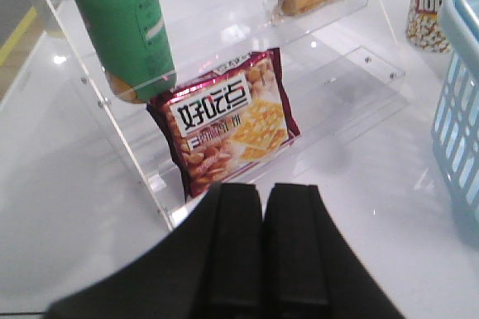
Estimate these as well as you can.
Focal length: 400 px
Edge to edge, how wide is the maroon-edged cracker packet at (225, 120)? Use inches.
5.4 in.
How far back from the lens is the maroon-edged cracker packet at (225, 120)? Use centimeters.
39.6 cm.
